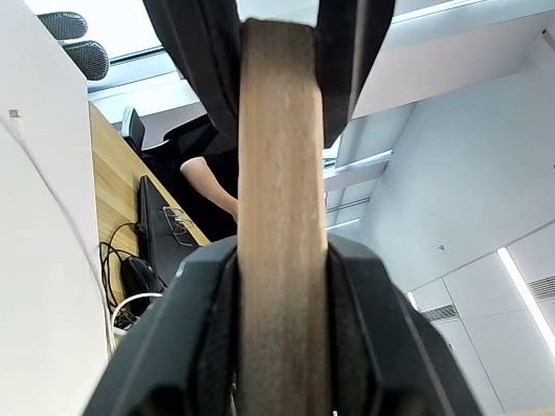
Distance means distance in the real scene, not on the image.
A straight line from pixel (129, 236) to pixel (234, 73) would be 20.0 inches long.
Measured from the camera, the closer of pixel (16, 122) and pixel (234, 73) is pixel (234, 73).
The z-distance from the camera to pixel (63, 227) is 14.0 inches.
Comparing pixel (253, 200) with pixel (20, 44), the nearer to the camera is pixel (253, 200).
